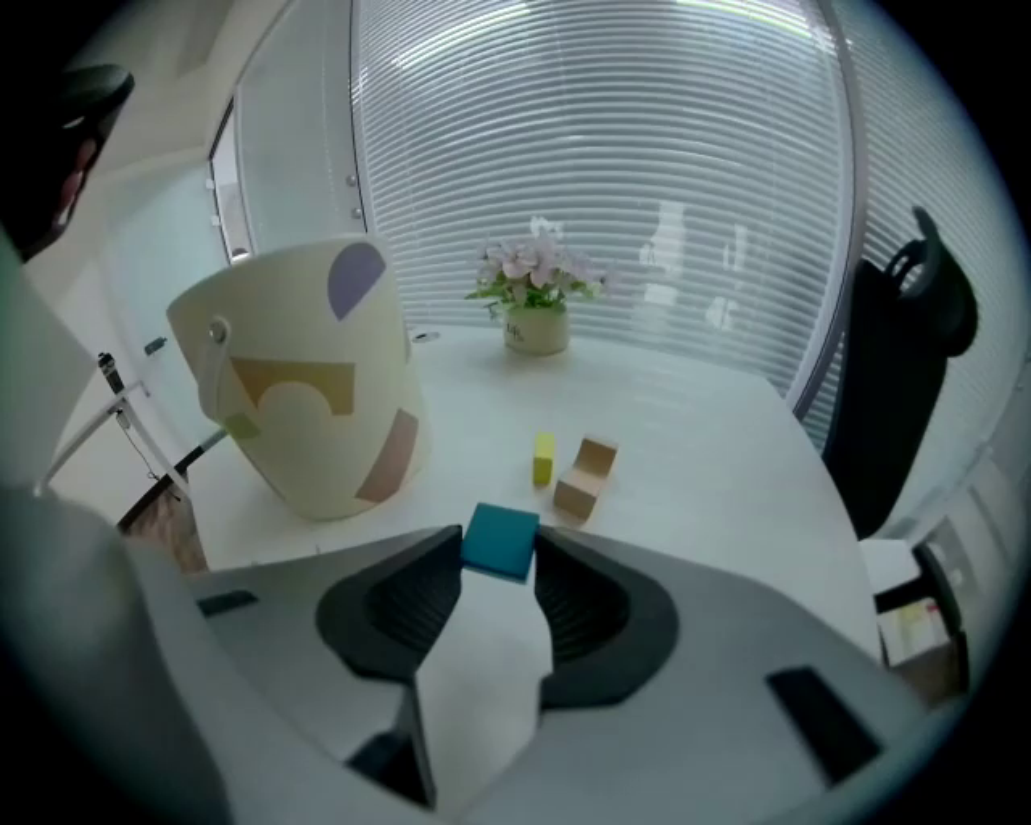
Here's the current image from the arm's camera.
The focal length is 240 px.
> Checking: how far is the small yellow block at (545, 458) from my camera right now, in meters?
0.182 meters
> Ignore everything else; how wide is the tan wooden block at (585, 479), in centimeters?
2.8 centimeters
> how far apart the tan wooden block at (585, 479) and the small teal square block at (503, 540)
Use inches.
3.4 inches
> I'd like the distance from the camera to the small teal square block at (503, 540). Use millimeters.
106 millimeters
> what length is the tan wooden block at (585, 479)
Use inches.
2.4 inches
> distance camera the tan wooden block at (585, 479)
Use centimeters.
16.9 centimeters
